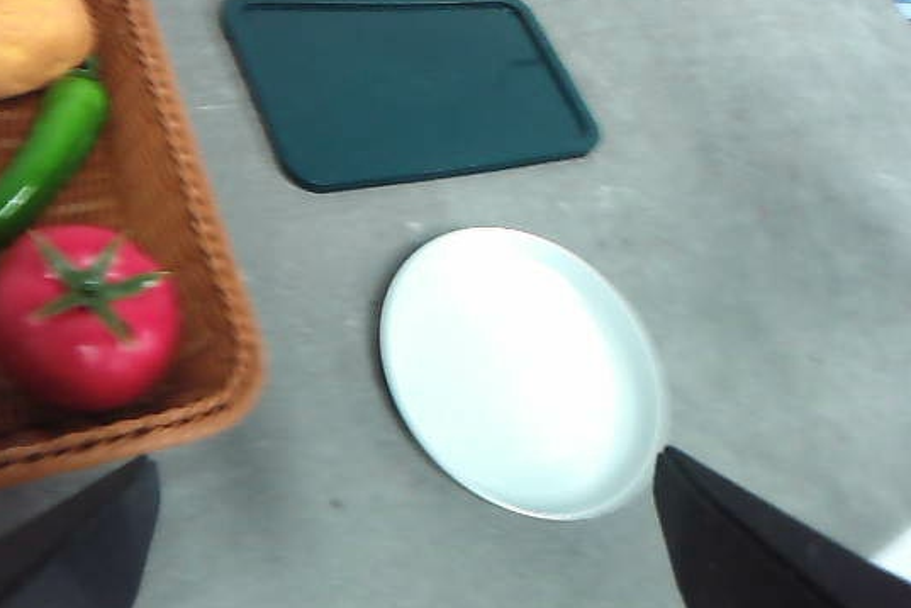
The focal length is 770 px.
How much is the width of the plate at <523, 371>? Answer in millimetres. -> 192 mm
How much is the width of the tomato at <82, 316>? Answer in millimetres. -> 80 mm
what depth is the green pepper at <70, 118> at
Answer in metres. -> 0.399 m
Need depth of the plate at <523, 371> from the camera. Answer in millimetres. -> 476 mm
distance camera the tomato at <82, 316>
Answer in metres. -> 0.315 m
